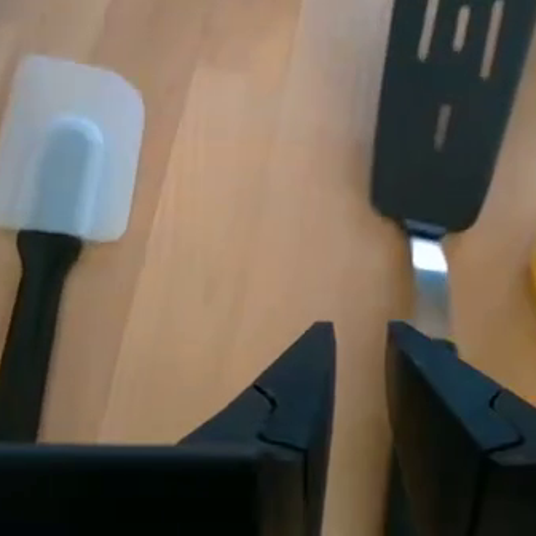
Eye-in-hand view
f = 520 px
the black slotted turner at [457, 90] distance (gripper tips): 20.4 cm
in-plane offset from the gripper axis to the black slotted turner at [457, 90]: 6.6 cm right, then 4.4 cm up
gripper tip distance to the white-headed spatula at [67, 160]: 18.4 cm
